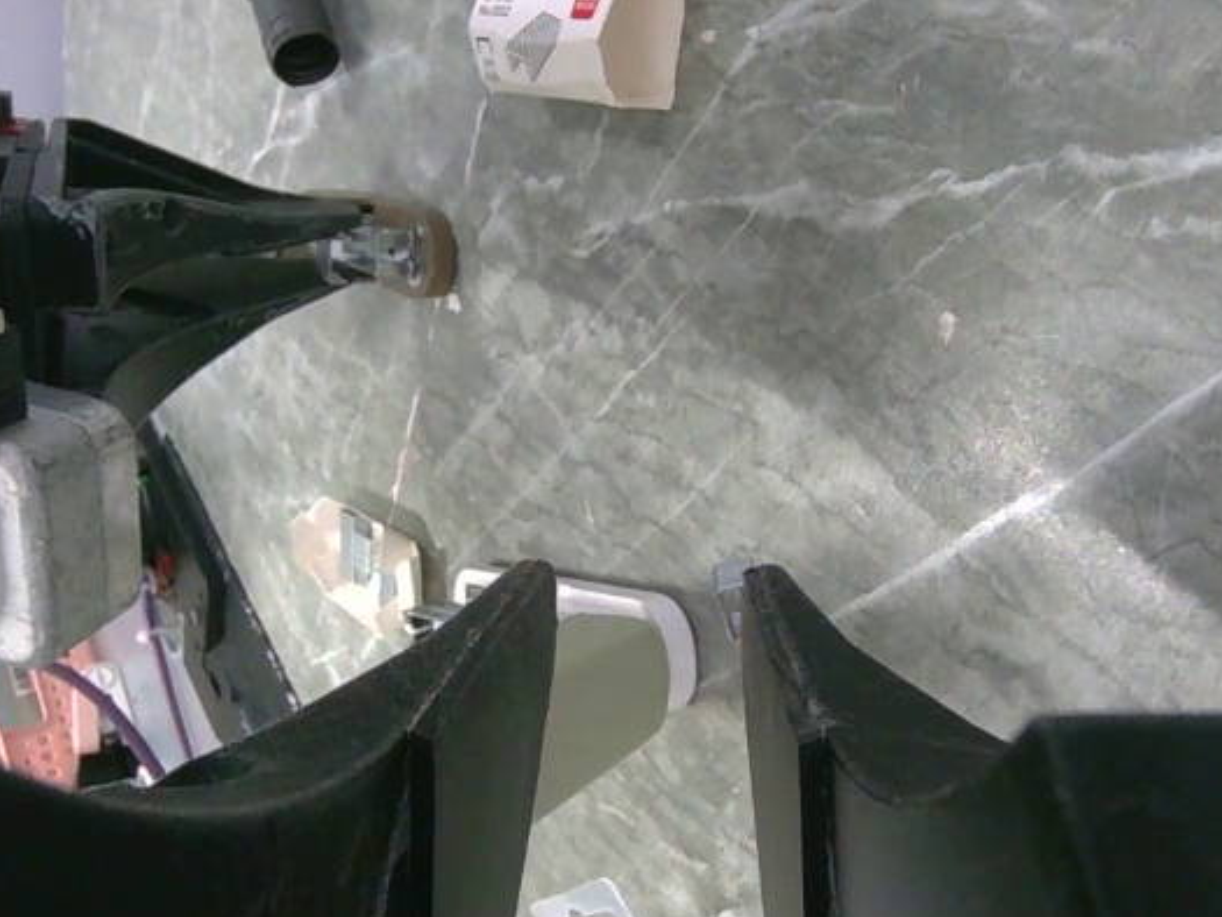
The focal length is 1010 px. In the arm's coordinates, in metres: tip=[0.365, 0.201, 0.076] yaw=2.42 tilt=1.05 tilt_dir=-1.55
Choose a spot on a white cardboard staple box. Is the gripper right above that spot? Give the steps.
White cardboard staple box: at (576, 26)
Spot straight below the gripper: (919, 519)
Error right in the image: about -0.073 m
Error up in the image: about 0.097 m
Image right, in the arm's axes = (cos(yaw), sin(yaw)) = (cos(2.42), sin(2.42)) = (-0.751, 0.661)
Image up, in the arm's axes = (-sin(yaw), cos(yaw)) = (-0.661, -0.751)
Move = error right * image right + error up * image up = -0.073 * (-0.751, 0.661) + 0.097 * (-0.661, -0.751) = (-0.009, -0.121) m
New position = tip + move = (0.365, 0.201) + (-0.009, -0.121) = (0.356, 0.080) m
Distance to move = sqrt((-0.009)^2 + (-0.121)^2) = 0.121 m
Lined up (within 0.02 m)? 0.121 >= 0.02, so no
